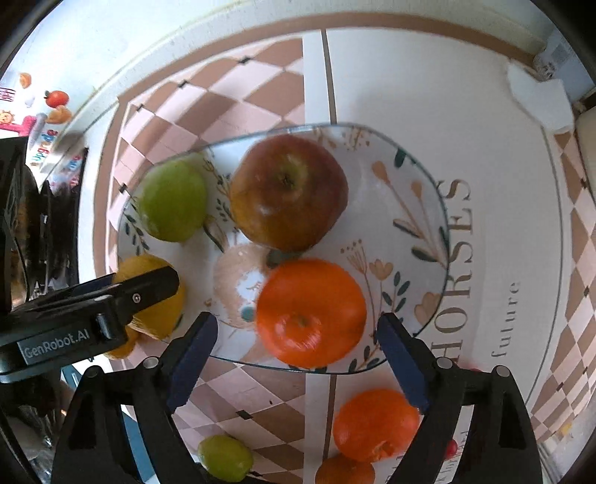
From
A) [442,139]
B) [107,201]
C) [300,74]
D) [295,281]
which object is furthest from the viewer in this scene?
[107,201]

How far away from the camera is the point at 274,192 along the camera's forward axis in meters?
0.10

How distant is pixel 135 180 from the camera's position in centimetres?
21.0

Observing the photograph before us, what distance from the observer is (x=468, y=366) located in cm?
13.1

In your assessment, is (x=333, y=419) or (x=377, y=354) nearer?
(x=377, y=354)

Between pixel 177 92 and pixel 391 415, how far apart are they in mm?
366

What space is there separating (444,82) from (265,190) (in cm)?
18.9

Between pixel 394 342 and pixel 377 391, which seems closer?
pixel 394 342

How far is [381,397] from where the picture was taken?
0.13 m

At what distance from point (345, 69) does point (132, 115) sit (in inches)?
11.09

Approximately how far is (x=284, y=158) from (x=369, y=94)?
0.377ft

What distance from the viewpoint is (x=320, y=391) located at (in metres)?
0.16

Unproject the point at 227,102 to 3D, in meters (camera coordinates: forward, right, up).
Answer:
(0.176, -0.065, 0.143)

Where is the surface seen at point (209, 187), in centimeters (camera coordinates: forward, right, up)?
(16.9, -6.9, 5.2)

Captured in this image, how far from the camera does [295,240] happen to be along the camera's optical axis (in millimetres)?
111

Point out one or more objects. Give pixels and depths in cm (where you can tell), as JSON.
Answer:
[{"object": "white wall", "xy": [93, 56]}, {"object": "flowered plate", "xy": [421, 201], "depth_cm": 12.0}]

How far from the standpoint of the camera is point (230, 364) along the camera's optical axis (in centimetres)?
18.3

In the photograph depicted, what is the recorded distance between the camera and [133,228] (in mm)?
186
